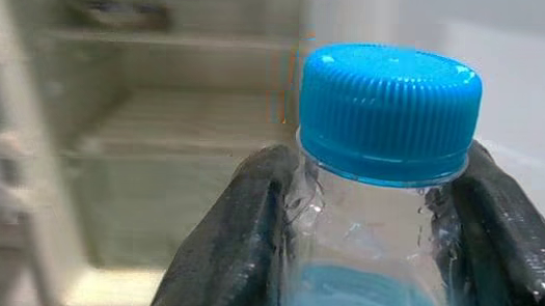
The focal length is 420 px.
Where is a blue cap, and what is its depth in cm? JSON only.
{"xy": [388, 113], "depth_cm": 6.3}
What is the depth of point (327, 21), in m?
0.360
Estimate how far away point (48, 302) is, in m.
0.631
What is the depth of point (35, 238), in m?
0.582
